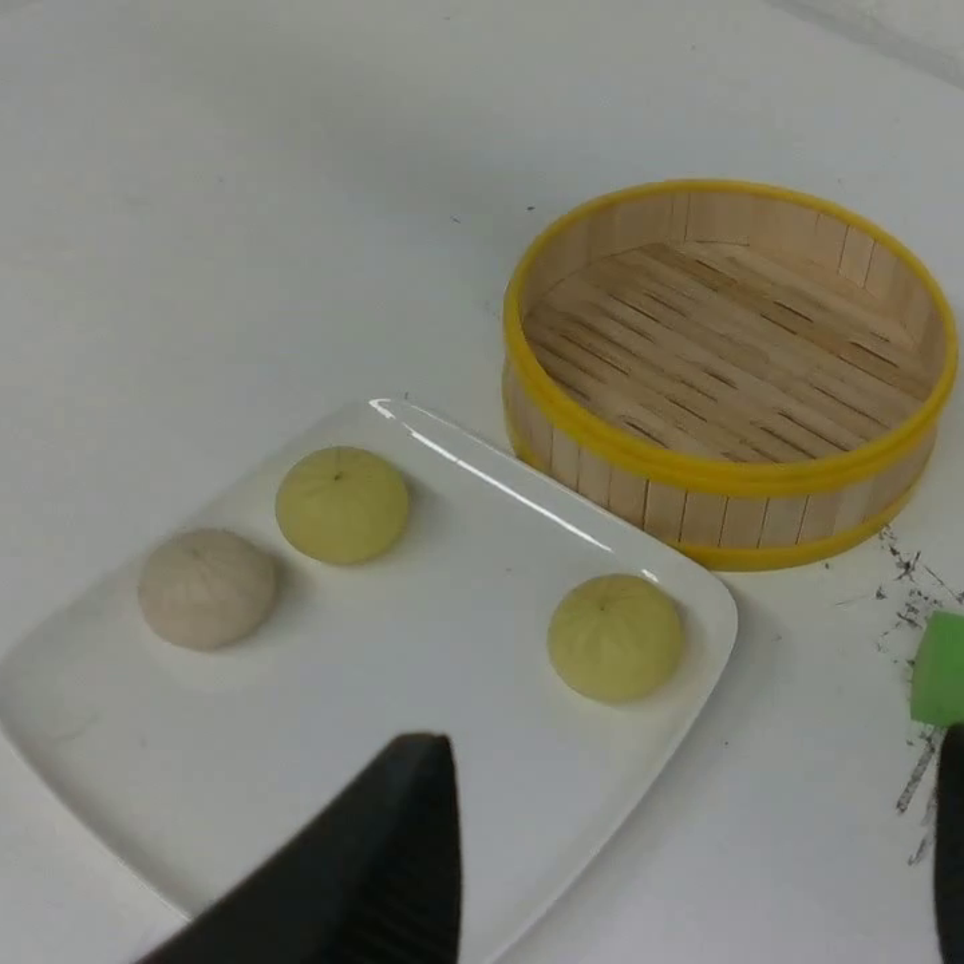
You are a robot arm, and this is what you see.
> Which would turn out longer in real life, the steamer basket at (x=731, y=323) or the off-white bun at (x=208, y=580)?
steamer basket
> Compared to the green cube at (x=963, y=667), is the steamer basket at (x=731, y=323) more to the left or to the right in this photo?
left
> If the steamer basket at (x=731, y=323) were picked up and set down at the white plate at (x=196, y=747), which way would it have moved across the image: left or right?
left
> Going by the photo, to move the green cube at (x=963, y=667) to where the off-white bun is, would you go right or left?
left
